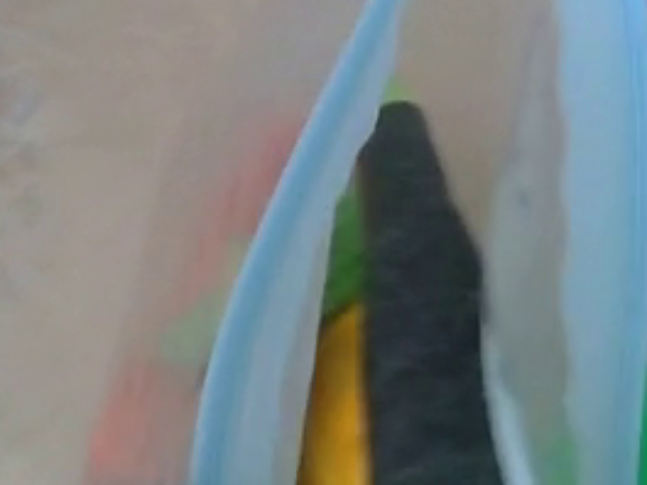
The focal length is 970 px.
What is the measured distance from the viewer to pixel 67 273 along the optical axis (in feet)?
1.310

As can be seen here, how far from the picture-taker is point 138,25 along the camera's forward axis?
0.428m

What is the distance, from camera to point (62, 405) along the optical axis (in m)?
0.382

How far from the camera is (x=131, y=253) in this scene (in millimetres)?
395

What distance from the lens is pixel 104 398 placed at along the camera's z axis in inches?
14.94

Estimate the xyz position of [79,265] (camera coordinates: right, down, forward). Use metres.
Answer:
(-0.095, 0.009, 0.399)

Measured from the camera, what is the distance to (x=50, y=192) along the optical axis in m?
0.413

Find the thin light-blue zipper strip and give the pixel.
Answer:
(601, 89)

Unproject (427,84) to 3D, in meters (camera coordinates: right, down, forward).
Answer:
(0.042, -0.064, 0.387)

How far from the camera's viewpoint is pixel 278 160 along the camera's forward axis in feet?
1.286

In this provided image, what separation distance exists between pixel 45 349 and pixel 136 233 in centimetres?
5.5

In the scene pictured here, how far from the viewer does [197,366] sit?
0.375 m

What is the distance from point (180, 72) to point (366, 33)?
8.1 cm

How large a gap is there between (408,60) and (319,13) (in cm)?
4.5
